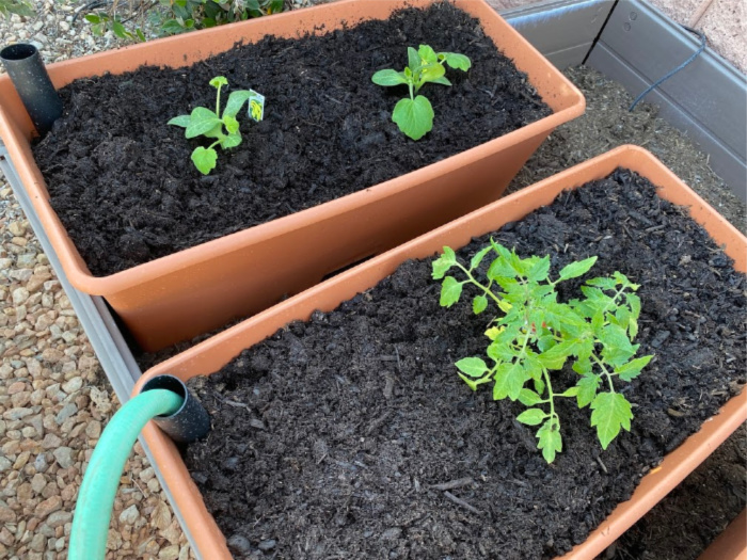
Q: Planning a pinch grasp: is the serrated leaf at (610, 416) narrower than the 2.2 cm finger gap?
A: nope
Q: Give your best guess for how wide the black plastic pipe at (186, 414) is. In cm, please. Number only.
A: 4.5
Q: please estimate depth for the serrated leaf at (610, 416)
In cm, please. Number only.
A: 83.4
